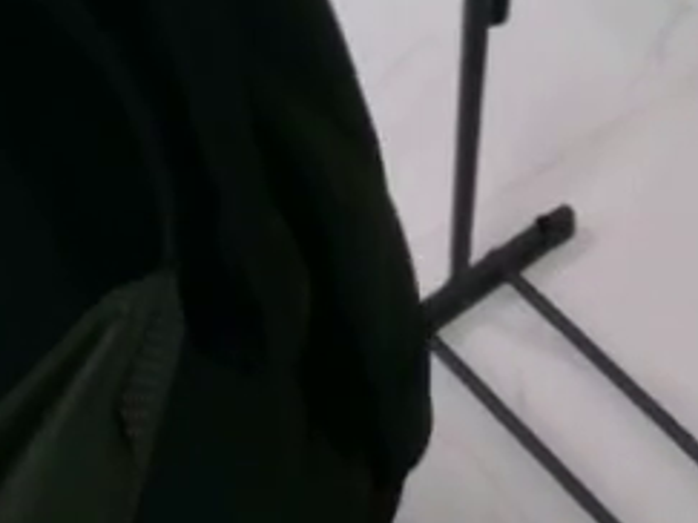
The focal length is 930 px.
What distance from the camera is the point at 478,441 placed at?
108.7cm

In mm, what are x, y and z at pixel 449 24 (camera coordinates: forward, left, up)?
(1505, -164, 377)

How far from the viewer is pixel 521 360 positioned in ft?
3.759

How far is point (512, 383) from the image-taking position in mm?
1128

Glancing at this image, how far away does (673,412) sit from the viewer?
1.091 m

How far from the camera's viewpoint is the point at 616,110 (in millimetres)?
1387

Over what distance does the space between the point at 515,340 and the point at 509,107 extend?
15.99 inches

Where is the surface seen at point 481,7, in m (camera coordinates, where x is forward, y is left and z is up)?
(0.806, -0.115, 0.217)

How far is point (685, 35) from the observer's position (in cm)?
147.0

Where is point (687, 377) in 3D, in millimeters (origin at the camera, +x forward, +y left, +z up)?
(1117, -423, -145)

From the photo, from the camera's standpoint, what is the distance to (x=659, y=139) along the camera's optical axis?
1.348 m

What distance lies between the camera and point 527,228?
48.08 inches

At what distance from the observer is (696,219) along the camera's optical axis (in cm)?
125.8
